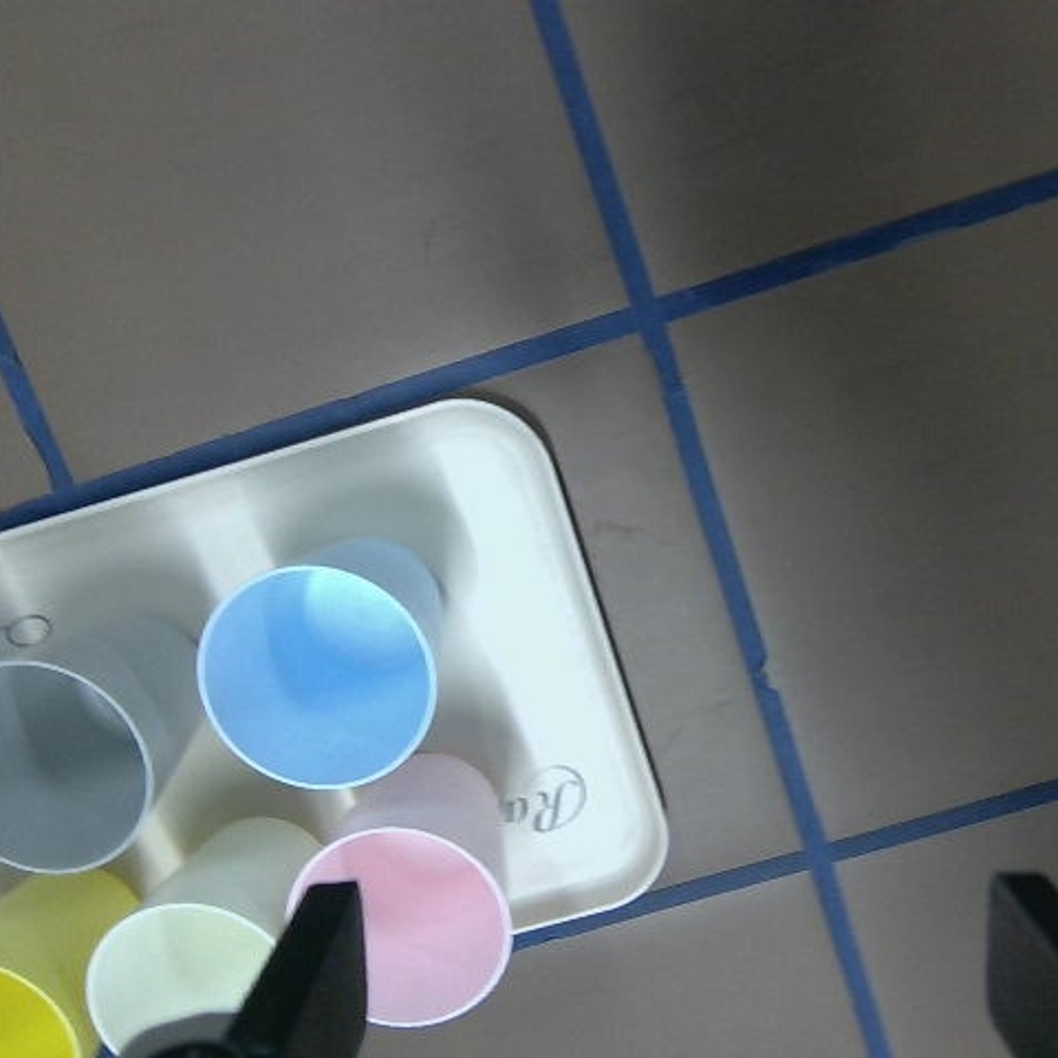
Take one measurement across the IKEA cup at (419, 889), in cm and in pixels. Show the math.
True span: about 7.8 cm
Edges: (359, 803), (490, 989)
Apparent span = sqrt((490 - 359)^2 + (989 - 803)^2) = 228 px
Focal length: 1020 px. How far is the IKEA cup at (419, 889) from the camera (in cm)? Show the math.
Depth = focal length * true span / apparent span = 1020 * 7.8 / 228 = 34.9 cm
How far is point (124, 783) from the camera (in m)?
0.387
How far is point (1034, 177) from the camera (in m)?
0.377
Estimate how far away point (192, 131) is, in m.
0.374
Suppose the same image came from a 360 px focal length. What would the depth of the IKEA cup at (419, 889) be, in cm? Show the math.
Depth = focal length * true span / apparent span = 360 * 7.8 / 228 = 12.3 cm
